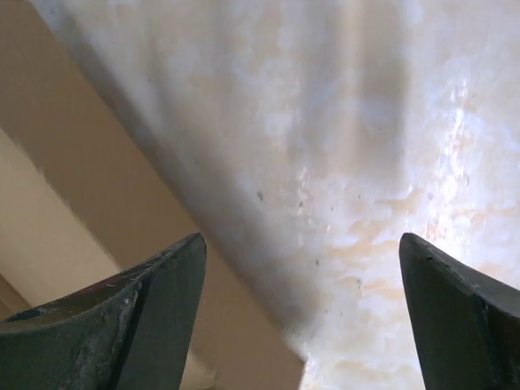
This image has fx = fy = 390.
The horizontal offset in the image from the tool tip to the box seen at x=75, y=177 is 109 mm left.
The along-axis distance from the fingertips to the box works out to 42 mm.
